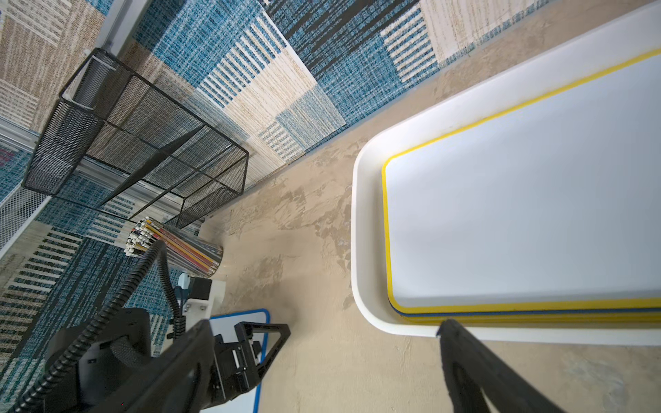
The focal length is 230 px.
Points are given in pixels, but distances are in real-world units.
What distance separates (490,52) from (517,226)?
0.299 m

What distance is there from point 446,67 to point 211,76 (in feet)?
1.526

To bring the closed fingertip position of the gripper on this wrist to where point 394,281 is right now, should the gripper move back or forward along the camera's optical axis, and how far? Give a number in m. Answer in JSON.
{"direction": "forward", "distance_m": 0.206}

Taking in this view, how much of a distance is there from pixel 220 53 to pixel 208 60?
0.100 feet

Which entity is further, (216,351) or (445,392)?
(216,351)

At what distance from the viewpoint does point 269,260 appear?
490 millimetres

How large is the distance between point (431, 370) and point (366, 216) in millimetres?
177

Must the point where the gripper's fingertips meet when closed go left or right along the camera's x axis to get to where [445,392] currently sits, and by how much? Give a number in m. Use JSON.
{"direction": "right", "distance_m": 0.119}

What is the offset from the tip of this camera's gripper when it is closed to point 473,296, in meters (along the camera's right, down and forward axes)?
(0.154, 0.040, 0.149)

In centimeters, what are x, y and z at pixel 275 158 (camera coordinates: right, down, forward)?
(-14.1, -11.8, 63.8)

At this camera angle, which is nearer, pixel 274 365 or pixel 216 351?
pixel 216 351

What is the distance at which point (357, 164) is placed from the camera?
0.348 metres

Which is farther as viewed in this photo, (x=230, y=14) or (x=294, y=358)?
(x=230, y=14)

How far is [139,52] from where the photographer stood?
0.435 meters

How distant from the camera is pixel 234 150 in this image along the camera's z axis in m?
0.580

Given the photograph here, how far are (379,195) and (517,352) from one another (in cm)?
22.2

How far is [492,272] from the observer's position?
0.244 meters

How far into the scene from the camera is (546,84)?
0.271 meters

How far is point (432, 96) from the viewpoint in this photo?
0.423m

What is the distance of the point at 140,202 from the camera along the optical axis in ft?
2.390

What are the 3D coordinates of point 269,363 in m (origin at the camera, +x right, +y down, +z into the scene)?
(-0.076, 0.196, 0.305)

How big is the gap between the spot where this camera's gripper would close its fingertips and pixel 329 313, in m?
0.274

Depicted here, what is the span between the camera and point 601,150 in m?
0.234

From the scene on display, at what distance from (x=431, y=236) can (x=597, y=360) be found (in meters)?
0.160

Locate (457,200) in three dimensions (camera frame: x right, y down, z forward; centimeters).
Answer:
(16.9, -0.5, 30.1)

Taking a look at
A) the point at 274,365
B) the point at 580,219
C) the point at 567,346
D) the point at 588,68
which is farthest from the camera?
the point at 274,365

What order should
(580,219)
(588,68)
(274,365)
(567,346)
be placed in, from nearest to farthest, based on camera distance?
(567,346), (580,219), (588,68), (274,365)
